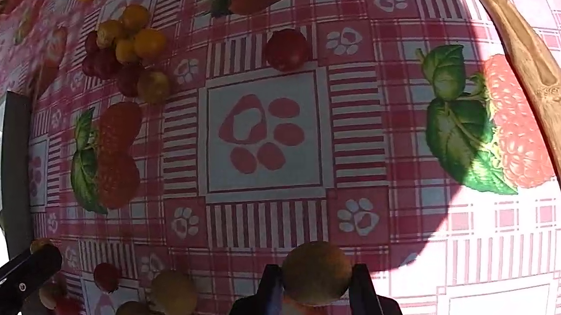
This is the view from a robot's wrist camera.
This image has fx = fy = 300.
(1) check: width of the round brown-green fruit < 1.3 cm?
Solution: no
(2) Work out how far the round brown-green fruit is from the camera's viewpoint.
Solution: Maybe 11.0 cm.
